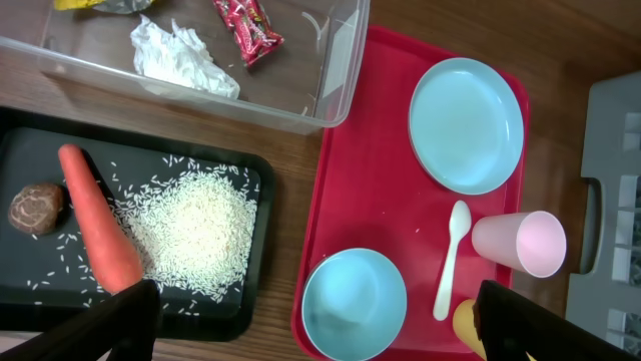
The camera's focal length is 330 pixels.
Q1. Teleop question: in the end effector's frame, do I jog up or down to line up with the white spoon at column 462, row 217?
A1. down

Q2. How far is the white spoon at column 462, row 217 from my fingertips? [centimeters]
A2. 39.1

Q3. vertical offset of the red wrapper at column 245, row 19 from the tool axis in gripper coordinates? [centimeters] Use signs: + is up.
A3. 7.6

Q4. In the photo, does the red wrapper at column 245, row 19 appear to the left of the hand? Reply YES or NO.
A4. YES

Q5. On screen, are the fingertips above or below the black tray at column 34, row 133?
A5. below

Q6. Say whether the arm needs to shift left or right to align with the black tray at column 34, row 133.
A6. left

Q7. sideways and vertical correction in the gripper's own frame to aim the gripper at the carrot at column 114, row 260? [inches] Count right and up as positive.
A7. [-7.4, -4.7]

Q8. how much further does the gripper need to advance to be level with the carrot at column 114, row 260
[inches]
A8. 6.3

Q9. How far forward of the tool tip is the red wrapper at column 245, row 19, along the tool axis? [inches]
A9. 12.6

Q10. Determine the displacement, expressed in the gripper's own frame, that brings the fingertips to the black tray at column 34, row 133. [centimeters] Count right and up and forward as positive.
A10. [-27.8, -2.3, 22.9]

